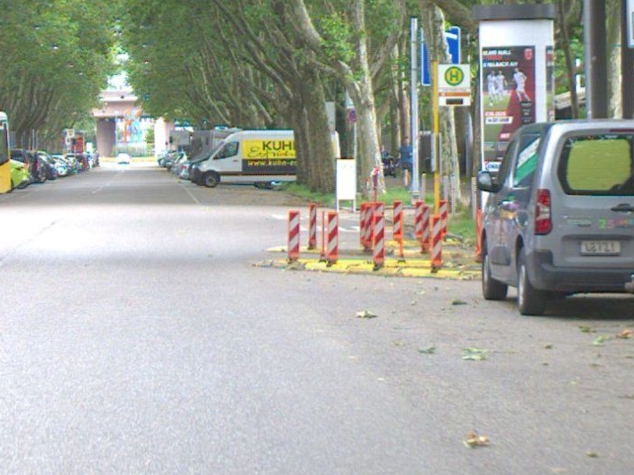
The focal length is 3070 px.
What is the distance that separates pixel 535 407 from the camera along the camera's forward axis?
1843cm

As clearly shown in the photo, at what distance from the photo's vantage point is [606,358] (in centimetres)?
2255

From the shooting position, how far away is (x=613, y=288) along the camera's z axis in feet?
91.0

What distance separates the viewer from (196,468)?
48.6ft

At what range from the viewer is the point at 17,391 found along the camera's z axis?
19.4m

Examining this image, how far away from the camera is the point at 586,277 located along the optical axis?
27.3 m
